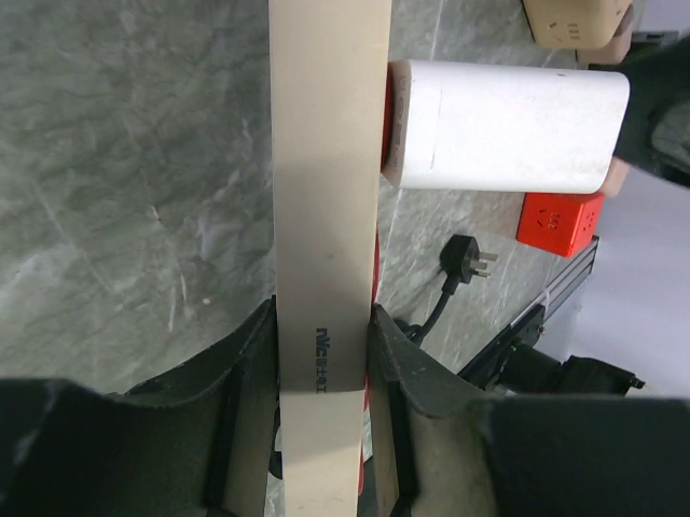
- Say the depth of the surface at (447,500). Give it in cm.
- Close to 5.4 centimeters.
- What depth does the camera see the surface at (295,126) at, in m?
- Around 0.104 meters.
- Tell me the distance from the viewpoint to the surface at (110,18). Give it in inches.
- Approximately 5.9 inches.
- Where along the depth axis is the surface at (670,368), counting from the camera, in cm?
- 69.7 centimeters, roughly.
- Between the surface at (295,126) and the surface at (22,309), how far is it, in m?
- The distance is about 0.139 meters.
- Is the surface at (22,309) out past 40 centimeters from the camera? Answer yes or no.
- No.
